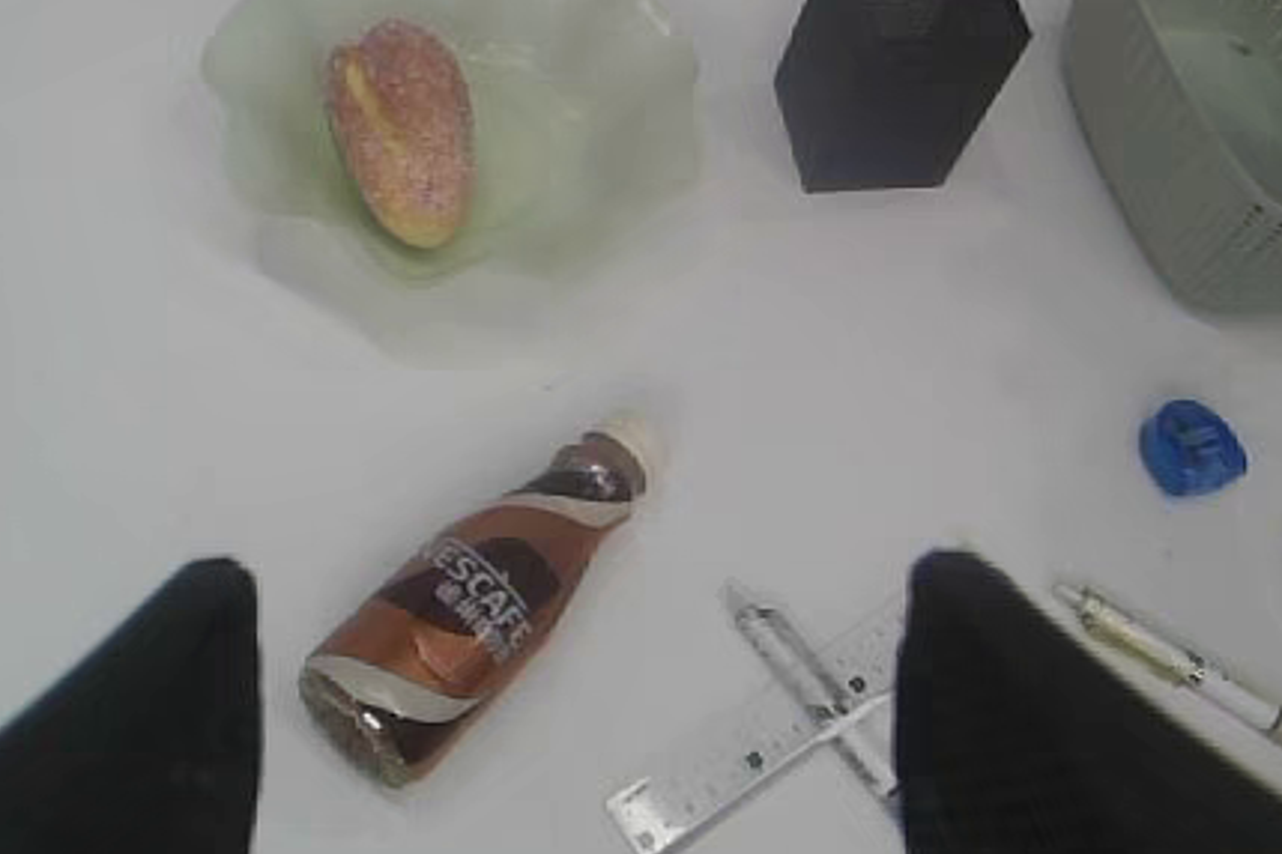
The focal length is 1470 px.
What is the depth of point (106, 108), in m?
0.68
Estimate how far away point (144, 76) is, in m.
0.69
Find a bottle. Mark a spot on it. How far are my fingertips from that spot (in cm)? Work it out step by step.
Where the fingertips would meet: pixel (581, 661), depth ≈ 12.0 cm
Bottle: pixel (488, 601), depth ≈ 51.4 cm
Ahead = object depth - fingertip depth = 51.4 - 12.0 = 39.4 cm
Right of the fingertips ≈ -2.5 cm
Down from the fingertips ≈ 8.3 cm
Distance = √(ahead² + right² + down²) = √(39.4² + (-2.5)² + 8.3²) = 40.3 cm
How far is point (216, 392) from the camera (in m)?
0.61
